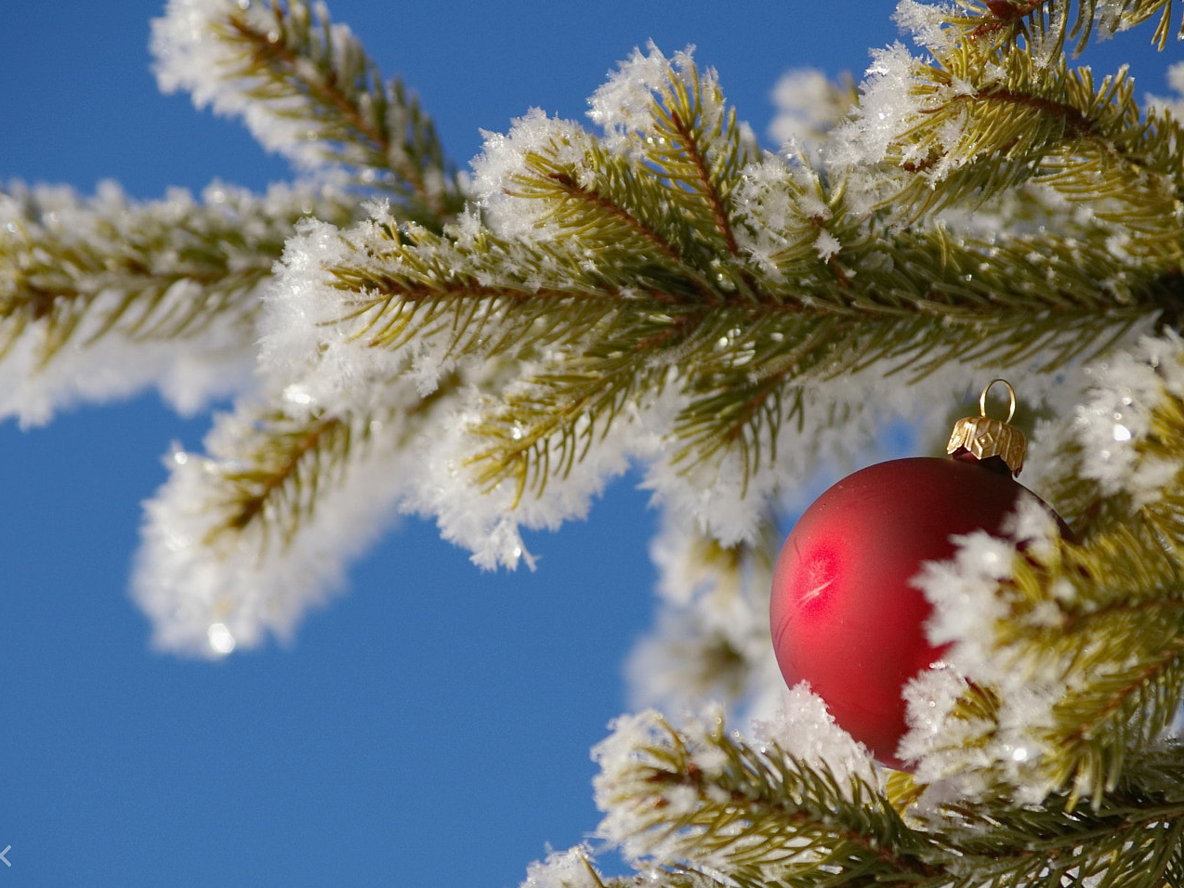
Estimate how far from the lens the ornament hanging loop at (990, 436) is. Use meters.
0.273 m

What would you say the width of the ornament hanging loop at (990, 436) is (meters)?
0.015 m

Could you work out the distance between the red christmas bauble at (873, 584) and the ornament hanging loop at (990, 436) (meters)?
0.051 m

